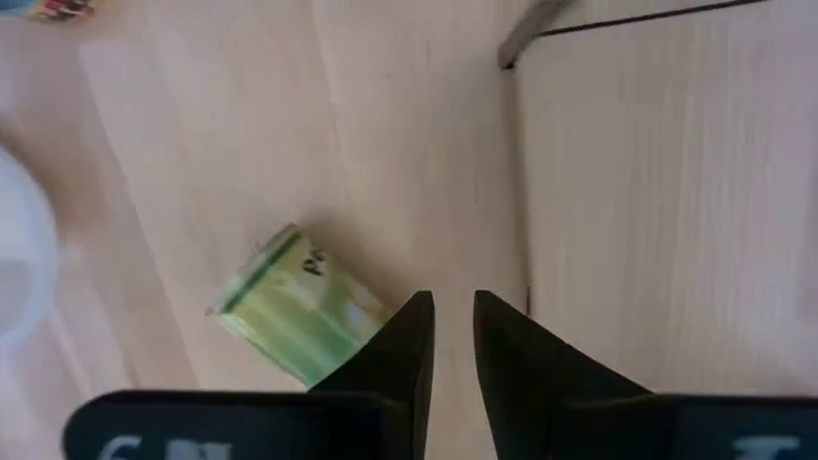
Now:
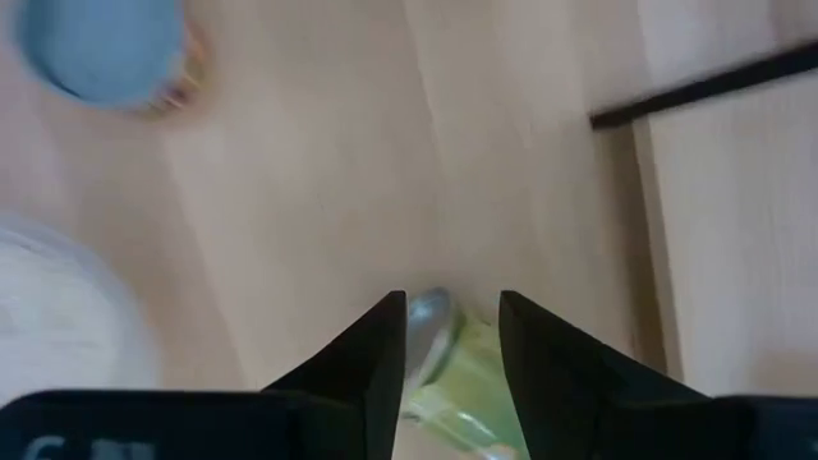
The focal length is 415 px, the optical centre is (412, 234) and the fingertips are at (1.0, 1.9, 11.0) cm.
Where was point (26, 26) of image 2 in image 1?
out of view
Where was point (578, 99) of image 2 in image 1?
[490, 32]
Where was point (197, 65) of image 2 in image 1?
out of view
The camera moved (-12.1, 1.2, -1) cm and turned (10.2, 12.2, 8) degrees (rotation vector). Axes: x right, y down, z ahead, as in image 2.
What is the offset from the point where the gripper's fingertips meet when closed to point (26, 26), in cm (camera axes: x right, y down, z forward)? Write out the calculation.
Match in image 1: out of view, so can't triangulate
Estimated depth ≈ 16.9 cm
Right of the camera ≈ -15.9 cm
Down from the camera ≈ -8.6 cm
From the fingertips = (right, down, depth) - fingertips = (-15.9, -8.6, 16.9) - (1.0, 1.9, 11.0) = (-16.9, -10.5, 5.9) cm
Between the fingers? no
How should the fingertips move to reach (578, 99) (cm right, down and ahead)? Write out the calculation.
Match in image 1: (490, 32)
Lens distortion: small
Corrected for the turn = (490, 32) rotated by (-10.2, -12.2, -8) degrees = (377, 116)
Disparity in x = 377 - 578 = -201 px
Pixels from centre = 377 - 412 = -35 px
Depth = (focal length · move right - pixels from centre · move ahead) / disparity = (415 · (-12.1) - (-35) · (-1)) / (-201) = (-5021.5 - 35) / (-201) = -5056.5 / (-201) = 25.2 cm
Right of the camera = (x - centre x) · depth / focal length = (578 - 412) · 25.2 / 415 = 10.1 cm
Down from the camera = (y - centre y) · depth / focal length = (99 - 234) · 25.2 / 415 = -8.2 cm
From the fingertips = (right, down, depth) - fingertips = (10.1, -8.2, 25.2) - (1.0, 1.9, 11.0) = (9.1, -10.1, 14.2) cm
Between the fingers? no
